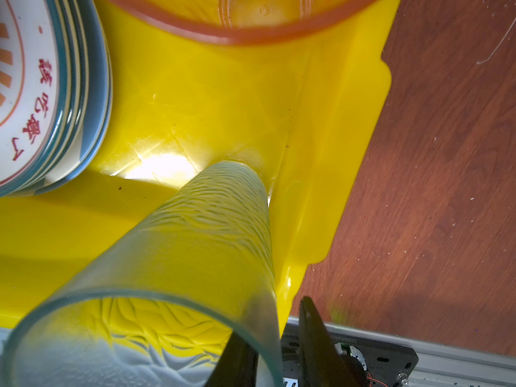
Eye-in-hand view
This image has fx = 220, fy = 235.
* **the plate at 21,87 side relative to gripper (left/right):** Left.
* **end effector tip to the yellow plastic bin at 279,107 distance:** 13.4 cm.
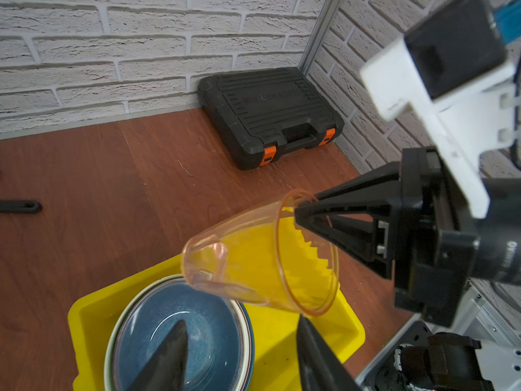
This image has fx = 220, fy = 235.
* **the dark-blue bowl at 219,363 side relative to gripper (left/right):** Left.
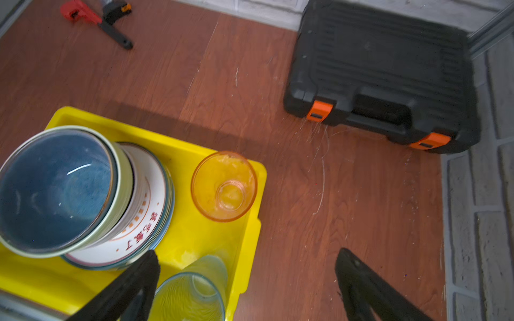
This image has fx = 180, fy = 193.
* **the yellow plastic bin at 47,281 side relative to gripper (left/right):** Left.
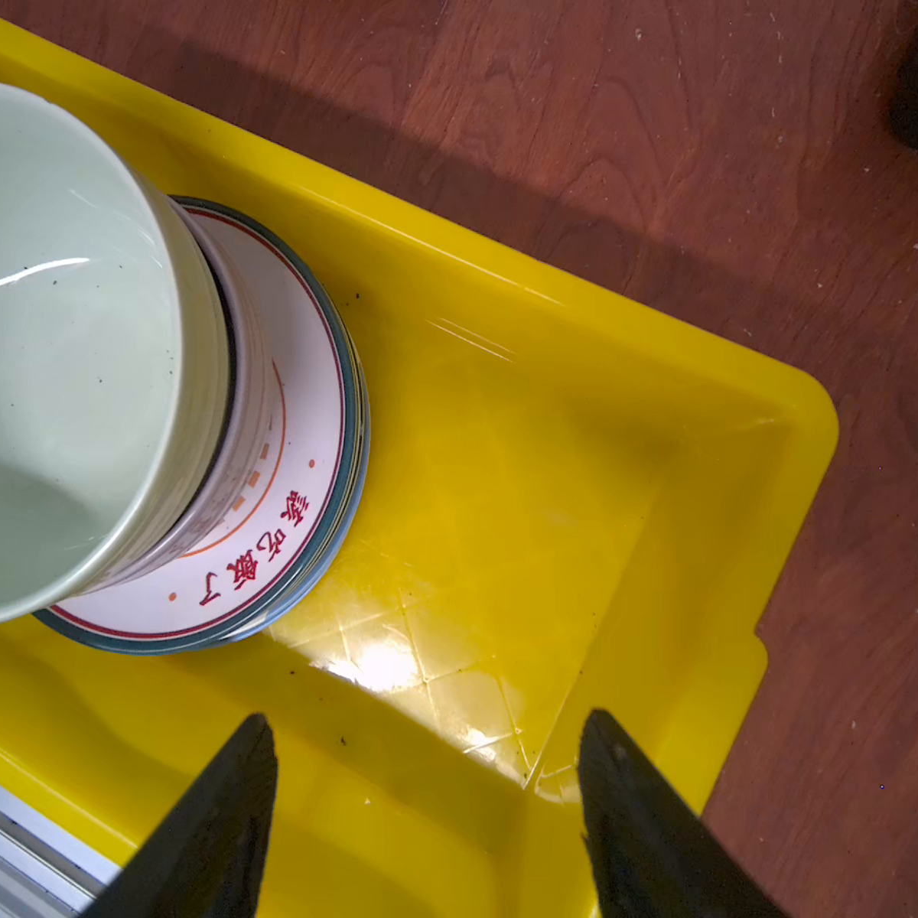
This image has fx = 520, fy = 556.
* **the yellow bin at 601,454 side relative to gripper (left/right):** Right.
